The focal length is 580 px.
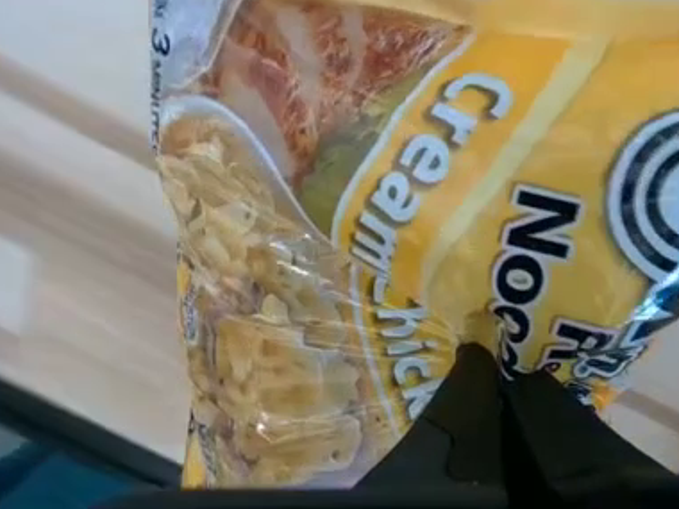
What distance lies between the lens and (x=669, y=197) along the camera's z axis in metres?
0.09

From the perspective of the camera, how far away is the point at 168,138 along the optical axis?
12.2 cm

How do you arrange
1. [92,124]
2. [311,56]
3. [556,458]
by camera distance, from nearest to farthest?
1. [556,458]
2. [311,56]
3. [92,124]

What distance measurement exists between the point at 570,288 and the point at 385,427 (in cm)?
4.9

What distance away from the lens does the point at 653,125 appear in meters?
0.09

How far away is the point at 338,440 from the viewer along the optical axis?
123mm

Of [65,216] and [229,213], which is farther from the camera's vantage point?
[65,216]

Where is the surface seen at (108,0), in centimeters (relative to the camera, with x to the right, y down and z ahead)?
(-5.4, -6.0, 14.8)

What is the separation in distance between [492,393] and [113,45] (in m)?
0.13

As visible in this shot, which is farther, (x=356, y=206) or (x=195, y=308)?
(x=195, y=308)

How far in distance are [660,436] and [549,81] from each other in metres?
0.11

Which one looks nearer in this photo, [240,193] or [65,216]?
[240,193]

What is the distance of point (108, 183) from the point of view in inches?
6.53

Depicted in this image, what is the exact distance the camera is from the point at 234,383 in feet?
0.42

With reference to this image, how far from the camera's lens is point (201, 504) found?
3.5 cm

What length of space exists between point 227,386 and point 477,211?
67 mm

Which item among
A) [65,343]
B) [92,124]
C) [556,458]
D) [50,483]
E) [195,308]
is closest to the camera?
[556,458]

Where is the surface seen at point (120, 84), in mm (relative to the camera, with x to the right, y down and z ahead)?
(-54, -42, 155)

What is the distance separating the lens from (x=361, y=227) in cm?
10.9

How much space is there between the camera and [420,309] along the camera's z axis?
109 mm

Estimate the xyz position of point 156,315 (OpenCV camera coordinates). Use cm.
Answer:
(-5.2, 1.8, 17.7)

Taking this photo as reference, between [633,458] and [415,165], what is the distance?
6.0 cm

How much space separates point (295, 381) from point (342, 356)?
0.040 feet
